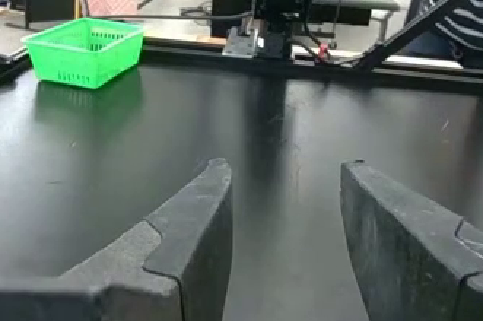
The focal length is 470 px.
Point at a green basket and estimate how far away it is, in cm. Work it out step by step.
Location: (82, 51)
Endpoints: (23, 42), (137, 61)
Span in pixels = sqrt((137 - 23)**2 + (61 - 42)**2) = 116 px
Real span ~ 15.8 cm
Depth = focal length * real span / span in pixels = 470 * 15.8 / 116 = 64.0 cm
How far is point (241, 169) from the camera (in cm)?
47.4
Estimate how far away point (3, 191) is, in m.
0.407
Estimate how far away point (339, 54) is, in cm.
80.4
